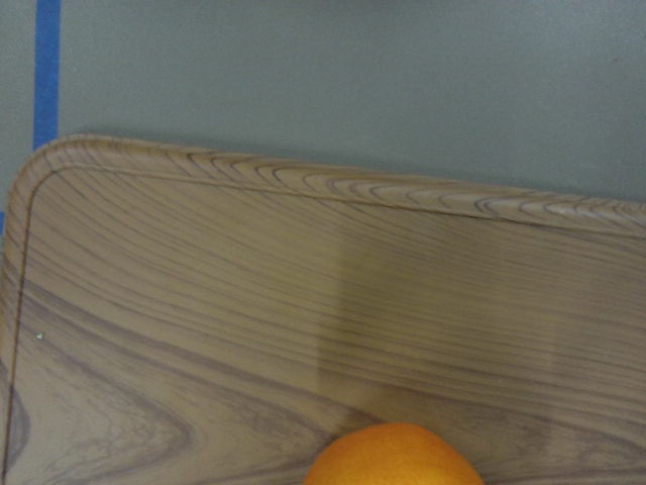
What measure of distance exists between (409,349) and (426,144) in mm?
84

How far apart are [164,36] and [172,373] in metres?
0.137

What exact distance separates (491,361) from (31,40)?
0.229 m

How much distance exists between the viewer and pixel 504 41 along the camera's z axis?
194mm

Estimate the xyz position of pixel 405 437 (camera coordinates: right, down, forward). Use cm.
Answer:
(2.9, 6.7, 16.5)

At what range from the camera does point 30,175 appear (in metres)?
0.186

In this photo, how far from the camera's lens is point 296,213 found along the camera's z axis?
0.187 m

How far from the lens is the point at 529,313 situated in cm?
19.1

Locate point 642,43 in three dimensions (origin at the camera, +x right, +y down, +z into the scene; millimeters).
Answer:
(133, -84, 194)

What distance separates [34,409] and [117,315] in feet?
0.168

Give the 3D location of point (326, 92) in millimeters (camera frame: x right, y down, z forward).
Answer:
(1, -63, 193)

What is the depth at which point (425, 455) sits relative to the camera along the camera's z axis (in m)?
0.157

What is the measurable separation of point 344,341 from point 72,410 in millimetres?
113

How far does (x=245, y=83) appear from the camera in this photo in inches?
7.60

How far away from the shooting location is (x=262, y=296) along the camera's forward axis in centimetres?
18.9

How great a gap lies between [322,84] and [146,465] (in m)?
0.171

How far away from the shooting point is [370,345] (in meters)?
0.190

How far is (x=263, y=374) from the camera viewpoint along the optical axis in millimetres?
190
